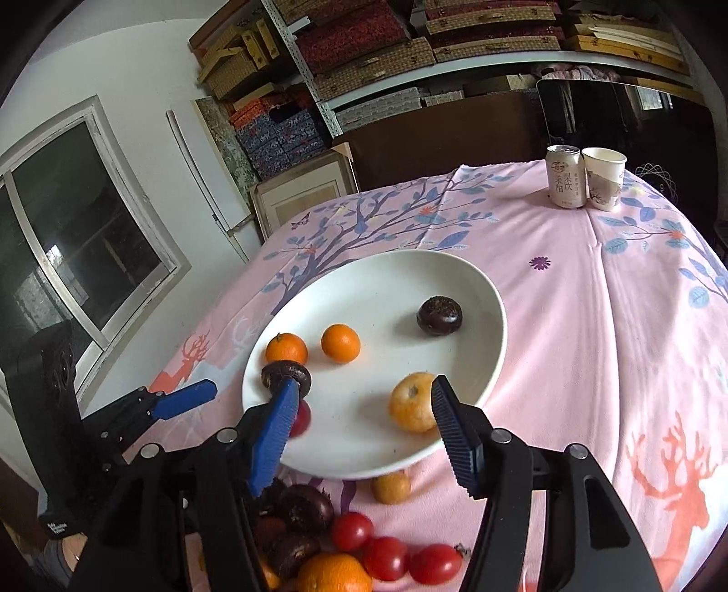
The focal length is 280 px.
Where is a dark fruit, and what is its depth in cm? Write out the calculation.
Position in the image: (441, 315)
Opposite edges: (416, 316), (462, 316)
Apparent size = 462 - 416 = 46 px
Physical size: about 4.1 cm
Depth = focal length * physical size / apparent size = 280 * 4.1 / 46 = 25.0 cm
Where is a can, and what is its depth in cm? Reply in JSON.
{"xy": [564, 163], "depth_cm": 27.9}
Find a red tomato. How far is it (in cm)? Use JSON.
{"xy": [352, 529], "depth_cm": 13.6}
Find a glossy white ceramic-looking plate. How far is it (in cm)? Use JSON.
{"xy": [375, 294], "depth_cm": 32.8}
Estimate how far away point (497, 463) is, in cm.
6.5
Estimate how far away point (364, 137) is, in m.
1.086
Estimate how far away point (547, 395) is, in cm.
17.1
